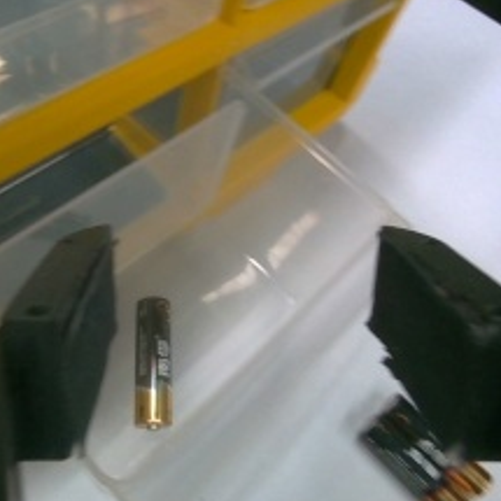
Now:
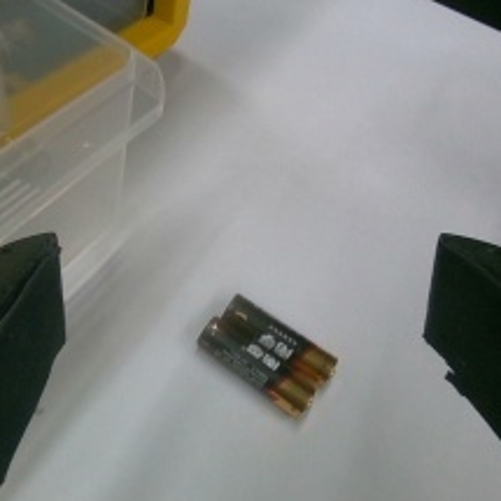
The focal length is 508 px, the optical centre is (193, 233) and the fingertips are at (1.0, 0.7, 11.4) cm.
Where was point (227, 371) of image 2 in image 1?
[385, 469]
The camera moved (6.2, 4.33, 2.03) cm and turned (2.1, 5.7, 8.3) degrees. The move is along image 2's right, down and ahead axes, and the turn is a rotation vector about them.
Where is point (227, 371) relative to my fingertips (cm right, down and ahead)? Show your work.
Same point in image 1: (385, 469)
Lens distortion: small
Corrected for the turn = (385, 469) rotated by (-2.1, -5.7, -8.3) degrees = (364, 457)
Parallax in x = 364 - 227 = 137 px
Pixels from centre = 364 - 193 = 171 px
Depth = (focal length × move right - pixels from centre × move ahead) / parallax = (508 × 6.2 - 171 × 2.03) / 137 = (3149.6 - 347.13) / 137 = 2802.47 / 137 = 20.5 cm
Right of the camera = (x - centre x) × depth / focal length = (227 - 193) × 20.5 / 508 = 1.4 cm
Down from the camera = (y - centre y) × depth / focal length = (371 - 233) × 20.5 / 508 = 5.6 cm
From the fingertips = (right, down, depth) - fingertips = (1.4, 5.6, 20.5) - (1.0, 0.7, 11.4) = (0.4, 4.9, 9.1) cm
Between the fingers? no
